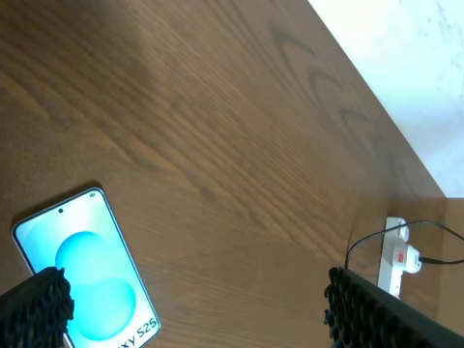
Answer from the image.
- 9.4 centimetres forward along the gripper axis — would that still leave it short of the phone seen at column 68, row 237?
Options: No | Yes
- Yes
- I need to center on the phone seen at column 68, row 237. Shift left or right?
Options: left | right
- left
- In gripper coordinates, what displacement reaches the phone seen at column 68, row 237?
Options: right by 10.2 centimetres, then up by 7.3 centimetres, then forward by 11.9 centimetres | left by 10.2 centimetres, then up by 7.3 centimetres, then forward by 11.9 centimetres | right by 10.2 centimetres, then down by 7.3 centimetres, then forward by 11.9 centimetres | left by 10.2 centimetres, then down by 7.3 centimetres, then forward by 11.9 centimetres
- left by 10.2 centimetres, then down by 7.3 centimetres, then forward by 11.9 centimetres
